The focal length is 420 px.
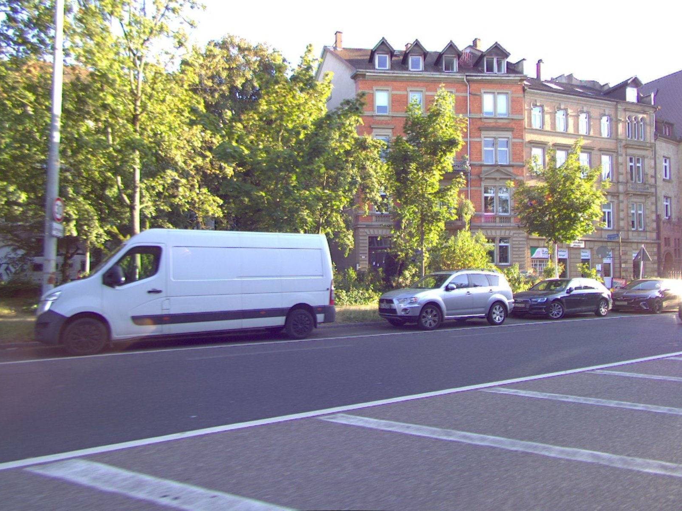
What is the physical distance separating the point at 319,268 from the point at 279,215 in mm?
2644

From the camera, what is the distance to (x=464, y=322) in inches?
508

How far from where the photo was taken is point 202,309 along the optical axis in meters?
8.84

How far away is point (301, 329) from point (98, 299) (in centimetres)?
425

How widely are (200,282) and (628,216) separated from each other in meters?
39.9

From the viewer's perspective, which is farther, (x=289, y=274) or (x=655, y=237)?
(x=655, y=237)

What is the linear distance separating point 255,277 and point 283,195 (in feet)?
13.0

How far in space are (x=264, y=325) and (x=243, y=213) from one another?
9316 mm

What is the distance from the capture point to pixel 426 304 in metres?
11.7

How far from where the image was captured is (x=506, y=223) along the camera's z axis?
3256 centimetres

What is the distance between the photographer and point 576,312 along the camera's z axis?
16.0 m

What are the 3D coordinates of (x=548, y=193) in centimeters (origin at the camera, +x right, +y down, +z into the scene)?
(904, -261, 1821)

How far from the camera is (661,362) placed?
6823 mm

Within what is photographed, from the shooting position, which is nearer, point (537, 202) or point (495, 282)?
point (495, 282)

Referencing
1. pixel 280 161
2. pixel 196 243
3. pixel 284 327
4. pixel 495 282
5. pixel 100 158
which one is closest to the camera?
pixel 196 243

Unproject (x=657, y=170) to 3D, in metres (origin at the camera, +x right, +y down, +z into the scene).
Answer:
(28.49, -7.39, 37.43)

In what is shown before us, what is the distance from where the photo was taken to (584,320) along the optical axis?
13.2 meters

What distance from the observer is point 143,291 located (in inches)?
327

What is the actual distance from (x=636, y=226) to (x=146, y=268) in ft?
132

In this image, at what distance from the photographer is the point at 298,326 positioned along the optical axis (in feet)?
32.3

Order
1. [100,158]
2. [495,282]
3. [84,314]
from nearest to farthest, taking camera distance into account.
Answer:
[84,314]
[495,282]
[100,158]

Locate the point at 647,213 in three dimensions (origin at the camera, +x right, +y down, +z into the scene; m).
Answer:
(26.66, -3.54, 36.22)

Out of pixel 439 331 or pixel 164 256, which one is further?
pixel 439 331
